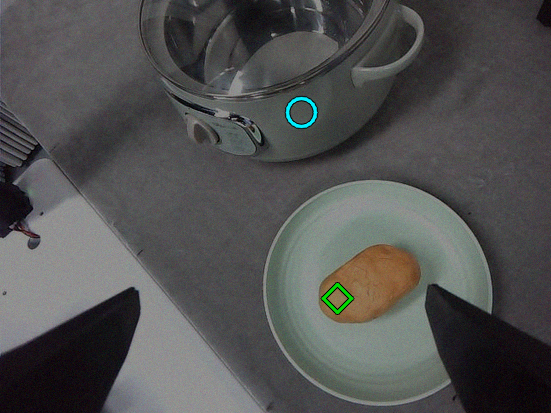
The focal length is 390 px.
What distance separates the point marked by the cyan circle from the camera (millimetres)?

~342 millimetres

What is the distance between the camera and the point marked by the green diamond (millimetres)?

~331 millimetres

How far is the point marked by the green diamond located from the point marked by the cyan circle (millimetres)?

~165 millimetres

